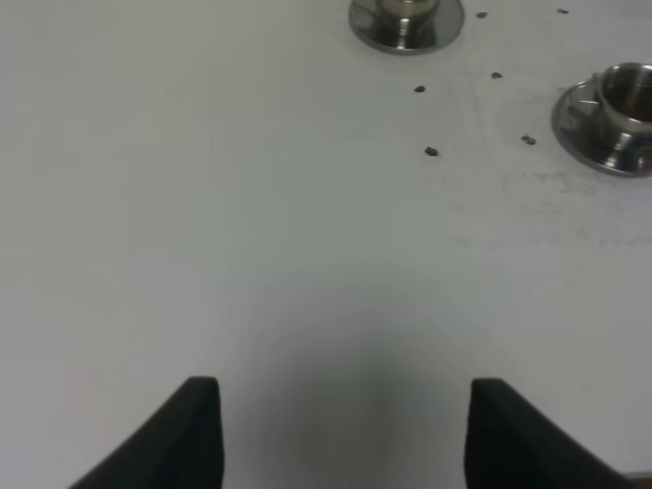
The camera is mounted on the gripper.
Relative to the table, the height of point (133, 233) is 0.000 m.
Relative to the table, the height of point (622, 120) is 0.030 m.
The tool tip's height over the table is 0.198 m.
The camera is 0.319 m above the table.
